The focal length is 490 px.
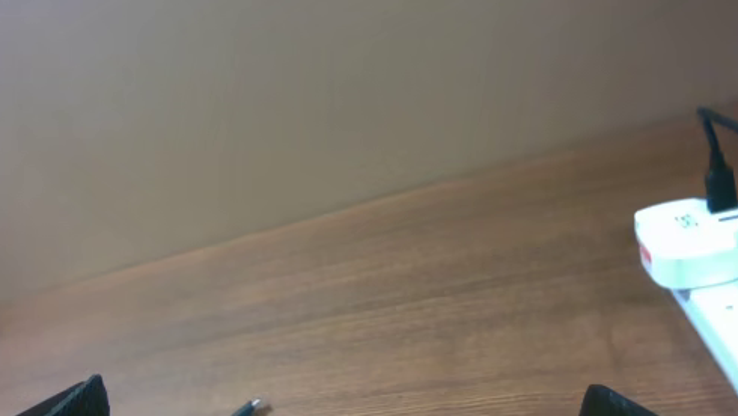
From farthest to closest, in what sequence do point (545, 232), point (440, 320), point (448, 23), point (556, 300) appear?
point (448, 23), point (545, 232), point (440, 320), point (556, 300)

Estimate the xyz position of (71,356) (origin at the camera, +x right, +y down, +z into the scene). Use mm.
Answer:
(-347, 173, 542)

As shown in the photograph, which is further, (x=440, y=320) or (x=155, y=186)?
(x=155, y=186)

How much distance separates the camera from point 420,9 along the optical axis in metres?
0.54

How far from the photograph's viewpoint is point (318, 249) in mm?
571

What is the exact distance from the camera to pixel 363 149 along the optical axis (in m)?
0.62

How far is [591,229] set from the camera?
427 mm

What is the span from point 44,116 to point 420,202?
51.2cm

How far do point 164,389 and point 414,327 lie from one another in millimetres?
235

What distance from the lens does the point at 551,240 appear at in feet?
1.42

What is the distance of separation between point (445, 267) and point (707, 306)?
20.7 cm

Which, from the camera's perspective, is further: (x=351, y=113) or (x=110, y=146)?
(x=110, y=146)

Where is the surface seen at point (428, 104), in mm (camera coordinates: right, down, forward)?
(69, -120, 583)

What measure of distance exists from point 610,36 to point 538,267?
0.939 feet

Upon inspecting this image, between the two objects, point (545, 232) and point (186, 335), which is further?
point (186, 335)

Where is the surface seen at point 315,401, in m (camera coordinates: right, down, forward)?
(-0.039, 0.142, 0.352)

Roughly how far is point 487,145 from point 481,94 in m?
0.06

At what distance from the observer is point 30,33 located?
0.58 meters

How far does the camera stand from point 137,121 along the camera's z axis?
624 millimetres

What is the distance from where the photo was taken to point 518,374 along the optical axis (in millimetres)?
315

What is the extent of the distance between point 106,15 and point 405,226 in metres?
0.43

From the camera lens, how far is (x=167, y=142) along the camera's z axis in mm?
636

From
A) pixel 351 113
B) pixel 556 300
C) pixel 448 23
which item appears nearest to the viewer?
pixel 556 300
